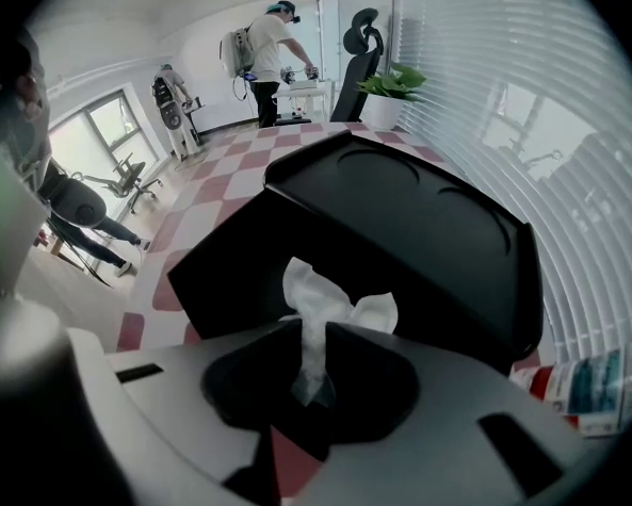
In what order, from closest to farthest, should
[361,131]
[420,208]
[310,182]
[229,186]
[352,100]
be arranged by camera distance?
[420,208] → [310,182] → [229,186] → [361,131] → [352,100]

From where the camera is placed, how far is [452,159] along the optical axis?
1.040 feet

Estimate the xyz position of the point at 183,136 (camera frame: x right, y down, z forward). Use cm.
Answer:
(-231.1, -198.1, 192.4)

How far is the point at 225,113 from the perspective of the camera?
2442 millimetres

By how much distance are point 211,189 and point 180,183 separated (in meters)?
2.336

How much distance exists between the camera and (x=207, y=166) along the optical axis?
1.023 feet

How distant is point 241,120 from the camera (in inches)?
105.04

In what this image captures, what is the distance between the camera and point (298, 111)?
3.166 ft

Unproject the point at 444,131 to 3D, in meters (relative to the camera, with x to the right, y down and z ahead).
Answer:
(0.364, -0.338, 0.309)

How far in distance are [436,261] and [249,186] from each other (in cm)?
27.6

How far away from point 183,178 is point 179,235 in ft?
8.221

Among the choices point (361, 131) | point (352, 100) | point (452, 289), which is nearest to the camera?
point (452, 289)

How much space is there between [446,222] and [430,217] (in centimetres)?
1.5

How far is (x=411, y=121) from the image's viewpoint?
42.8 cm

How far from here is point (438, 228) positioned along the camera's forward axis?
0.103 m

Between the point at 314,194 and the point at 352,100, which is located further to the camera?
the point at 352,100

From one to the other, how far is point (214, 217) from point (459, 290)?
0.941 ft

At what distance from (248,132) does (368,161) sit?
0.480 meters

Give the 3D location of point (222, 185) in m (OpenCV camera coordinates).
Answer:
(-0.174, -0.123, 0.260)

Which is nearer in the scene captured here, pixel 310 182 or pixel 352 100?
pixel 310 182

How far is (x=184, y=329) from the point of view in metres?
0.134

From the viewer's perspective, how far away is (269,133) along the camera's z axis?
398 millimetres
